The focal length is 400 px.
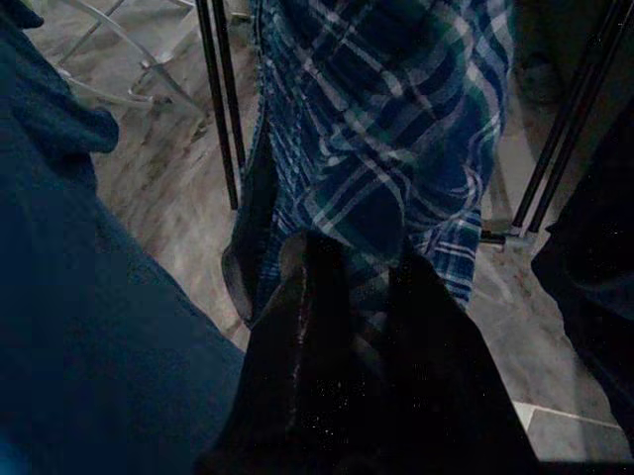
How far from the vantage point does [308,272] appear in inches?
2.61

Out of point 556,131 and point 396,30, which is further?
point 556,131

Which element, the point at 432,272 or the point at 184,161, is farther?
the point at 184,161

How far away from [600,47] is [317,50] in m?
0.639

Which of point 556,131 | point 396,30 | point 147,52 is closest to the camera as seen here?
point 396,30

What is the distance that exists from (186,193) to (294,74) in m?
0.899

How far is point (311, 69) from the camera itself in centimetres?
7.2

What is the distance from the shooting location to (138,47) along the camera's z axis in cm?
90.7

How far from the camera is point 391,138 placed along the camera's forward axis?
67 millimetres

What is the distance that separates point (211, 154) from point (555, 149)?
71.8cm

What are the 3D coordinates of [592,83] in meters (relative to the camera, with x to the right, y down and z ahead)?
(0.388, -0.207, 0.561)

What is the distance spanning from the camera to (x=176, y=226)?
889 millimetres

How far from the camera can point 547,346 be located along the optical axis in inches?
28.31

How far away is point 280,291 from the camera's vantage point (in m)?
0.068

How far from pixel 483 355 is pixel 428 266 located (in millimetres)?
18

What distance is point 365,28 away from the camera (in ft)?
0.212

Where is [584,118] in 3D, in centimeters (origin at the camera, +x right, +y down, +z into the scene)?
(40.4, -17.0, 60.0)

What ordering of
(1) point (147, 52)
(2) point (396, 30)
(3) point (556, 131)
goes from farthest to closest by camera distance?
(1) point (147, 52) → (3) point (556, 131) → (2) point (396, 30)

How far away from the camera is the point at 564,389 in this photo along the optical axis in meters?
0.683

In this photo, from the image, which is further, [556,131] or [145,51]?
[145,51]

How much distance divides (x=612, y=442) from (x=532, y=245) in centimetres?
34.9

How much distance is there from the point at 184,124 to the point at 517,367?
2.986 ft

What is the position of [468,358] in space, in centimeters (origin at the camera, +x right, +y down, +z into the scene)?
(2.3, 1.9, 6.0)
